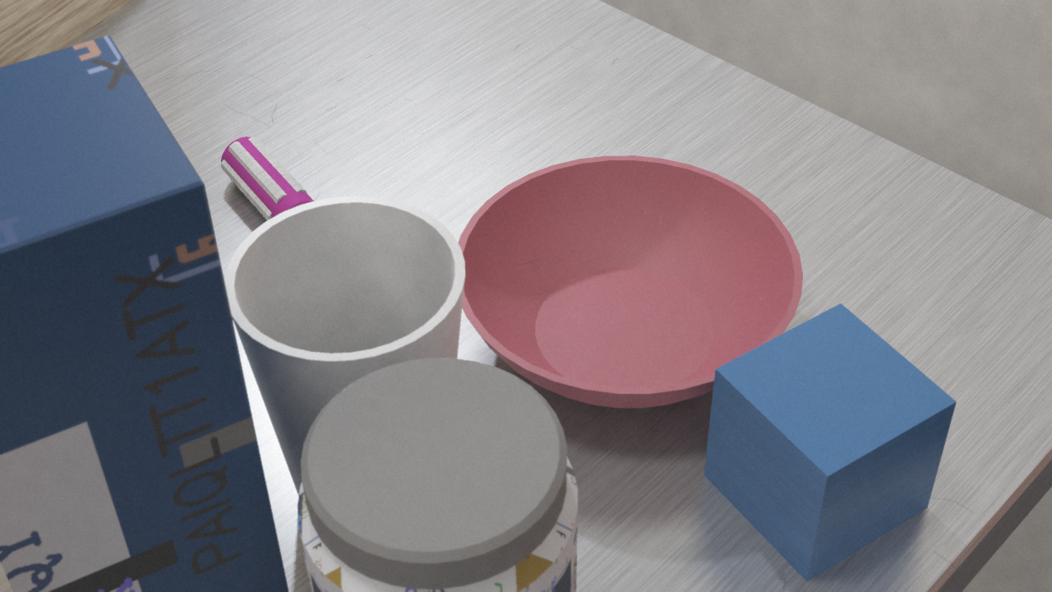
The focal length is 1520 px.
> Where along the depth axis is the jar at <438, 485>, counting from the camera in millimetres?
388
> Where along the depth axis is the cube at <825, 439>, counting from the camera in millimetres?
467
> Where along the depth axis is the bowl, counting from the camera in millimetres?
592
